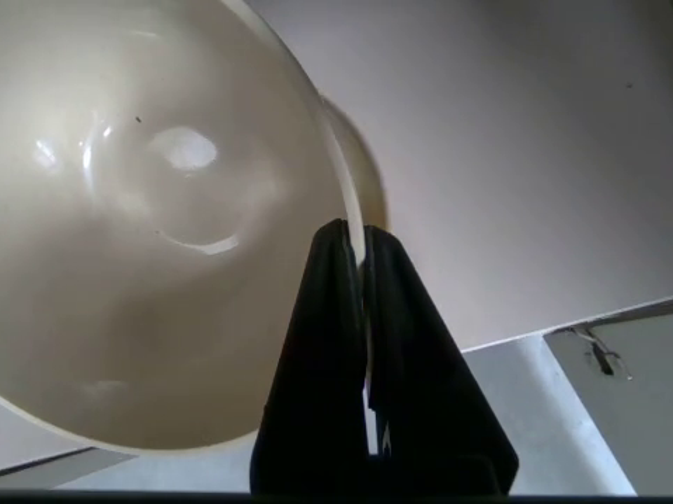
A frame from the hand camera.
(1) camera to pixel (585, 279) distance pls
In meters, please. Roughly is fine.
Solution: approx. 0.21 m
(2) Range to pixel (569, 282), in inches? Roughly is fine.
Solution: approx. 8 in
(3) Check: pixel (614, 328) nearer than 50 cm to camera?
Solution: yep
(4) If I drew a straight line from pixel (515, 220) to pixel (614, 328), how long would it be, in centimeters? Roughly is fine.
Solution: approx. 17 cm
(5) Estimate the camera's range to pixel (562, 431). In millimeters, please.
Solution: approx. 569 mm
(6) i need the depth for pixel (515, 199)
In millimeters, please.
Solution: approx. 222 mm
